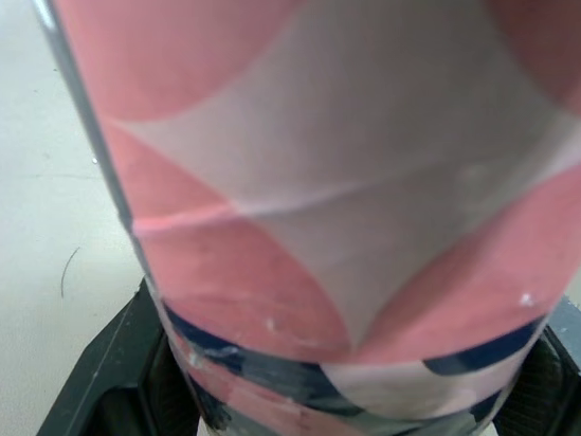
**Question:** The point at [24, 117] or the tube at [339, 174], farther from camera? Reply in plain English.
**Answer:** Of the pair the point at [24, 117] and the tube at [339, 174], the one farther out is the point at [24, 117].

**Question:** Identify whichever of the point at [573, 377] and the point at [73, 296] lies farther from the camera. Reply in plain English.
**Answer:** For the point at [573, 377] versus the point at [73, 296], the deeper object is the point at [73, 296].

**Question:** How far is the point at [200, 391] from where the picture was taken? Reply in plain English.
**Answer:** The point at [200, 391] sits 6.5 centimetres from the camera.

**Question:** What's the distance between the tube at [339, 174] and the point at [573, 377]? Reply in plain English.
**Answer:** The segment joining the tube at [339, 174] and the point at [573, 377] has a length of 4.7 centimetres.

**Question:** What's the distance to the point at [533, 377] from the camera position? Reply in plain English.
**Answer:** The z-distance from the camera to the point at [533, 377] is 6.5 centimetres.

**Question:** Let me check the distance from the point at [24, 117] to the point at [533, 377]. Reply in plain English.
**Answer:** The vector from the point at [24, 117] to the point at [533, 377] has a length of 15.8 centimetres.

